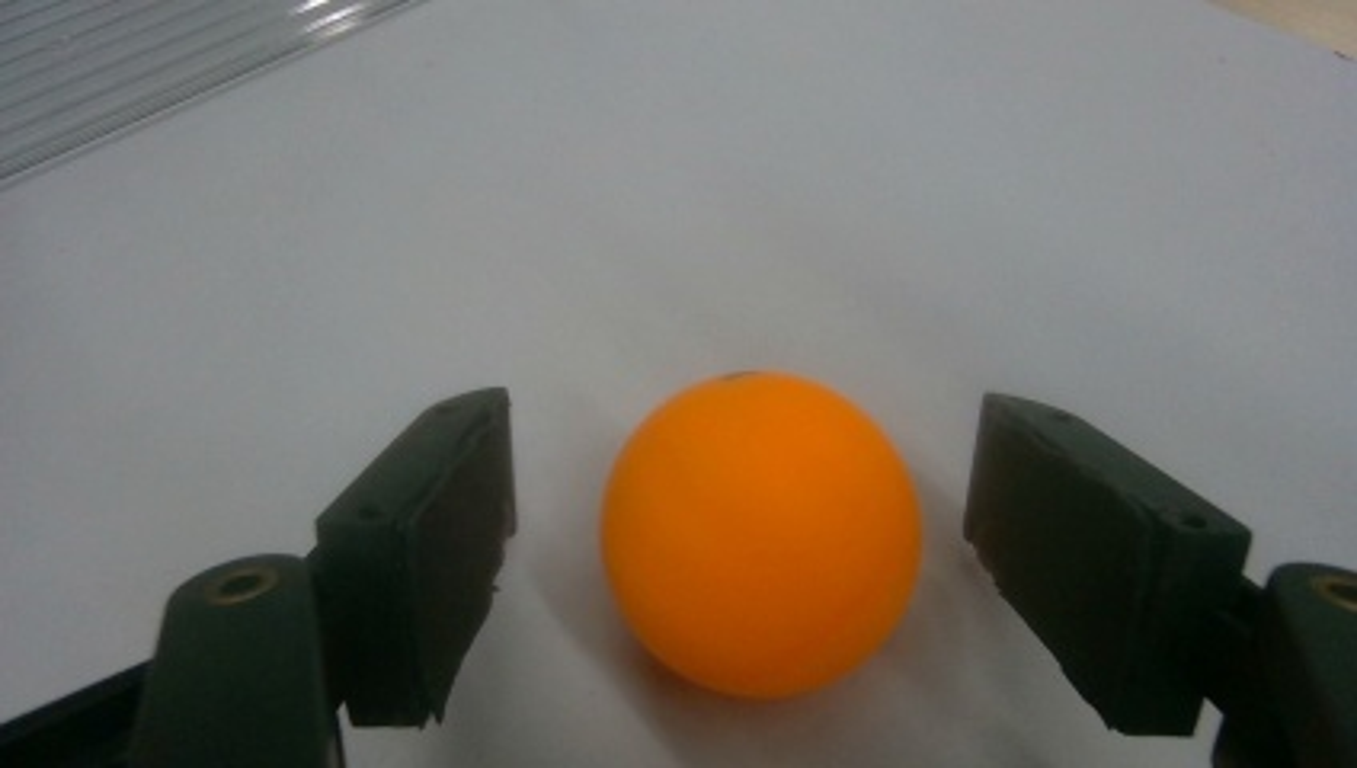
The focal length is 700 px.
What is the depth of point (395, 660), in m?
0.06
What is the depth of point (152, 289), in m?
0.14
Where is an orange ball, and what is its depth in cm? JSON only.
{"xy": [760, 532], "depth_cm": 7.9}
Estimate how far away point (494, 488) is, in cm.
8.6
